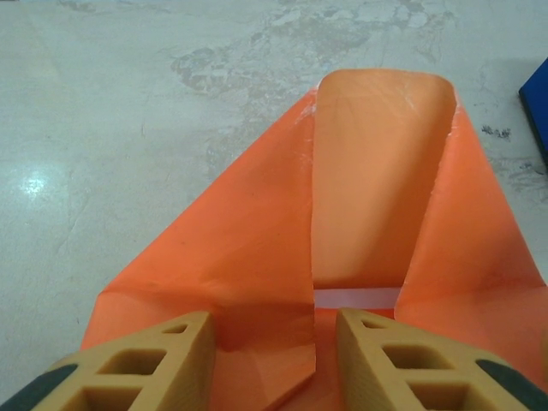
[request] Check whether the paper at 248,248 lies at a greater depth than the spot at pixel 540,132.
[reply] no
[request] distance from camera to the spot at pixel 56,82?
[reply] Maybe 14.2 inches.
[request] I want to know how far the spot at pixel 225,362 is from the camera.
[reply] Estimated at 3.6 inches.
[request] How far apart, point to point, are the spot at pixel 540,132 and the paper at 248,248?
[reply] Best guess: 15.3 inches.
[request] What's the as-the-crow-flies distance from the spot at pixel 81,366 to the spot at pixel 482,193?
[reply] 3.9 inches
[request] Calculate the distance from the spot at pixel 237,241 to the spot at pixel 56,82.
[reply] About 15.1 inches.
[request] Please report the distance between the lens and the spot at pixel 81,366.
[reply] Close to 2.5 inches.
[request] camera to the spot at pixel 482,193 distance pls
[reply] The camera is 3.3 inches from the spot at pixel 482,193.
